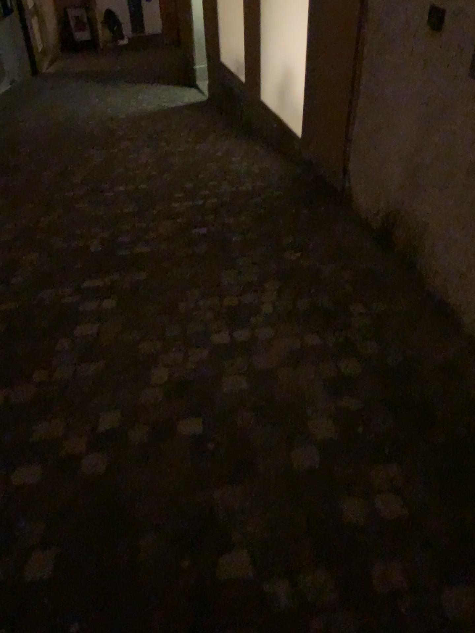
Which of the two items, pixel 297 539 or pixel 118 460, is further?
pixel 118 460

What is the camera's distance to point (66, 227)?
3389mm

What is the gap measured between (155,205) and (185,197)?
0.23m

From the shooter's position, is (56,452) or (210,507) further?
(56,452)

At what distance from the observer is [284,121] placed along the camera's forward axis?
15.3 ft

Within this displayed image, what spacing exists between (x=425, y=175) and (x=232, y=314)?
3.40 ft

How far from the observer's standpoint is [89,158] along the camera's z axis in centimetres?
484

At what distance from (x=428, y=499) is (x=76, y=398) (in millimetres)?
1211

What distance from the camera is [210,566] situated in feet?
4.30

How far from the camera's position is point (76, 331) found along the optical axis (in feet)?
7.51

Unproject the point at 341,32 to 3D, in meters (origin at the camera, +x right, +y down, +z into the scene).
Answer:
(0.68, -1.80, 3.40)

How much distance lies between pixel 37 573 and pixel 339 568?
0.75m

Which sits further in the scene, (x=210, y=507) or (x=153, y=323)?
(x=153, y=323)

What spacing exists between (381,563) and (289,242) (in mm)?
1959

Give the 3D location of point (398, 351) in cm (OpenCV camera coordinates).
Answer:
(63, 16, 204)

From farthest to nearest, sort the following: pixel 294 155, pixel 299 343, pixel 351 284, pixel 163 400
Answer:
pixel 294 155 → pixel 351 284 → pixel 299 343 → pixel 163 400

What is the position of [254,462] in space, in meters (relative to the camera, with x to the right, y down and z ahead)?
(0.06, 0.47, 1.61)

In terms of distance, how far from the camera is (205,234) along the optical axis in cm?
313

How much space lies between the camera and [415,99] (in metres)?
2.32

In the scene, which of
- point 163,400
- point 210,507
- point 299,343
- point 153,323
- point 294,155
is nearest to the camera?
point 210,507

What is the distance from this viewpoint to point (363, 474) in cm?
154

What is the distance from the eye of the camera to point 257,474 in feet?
5.16

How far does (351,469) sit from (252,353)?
0.66 metres
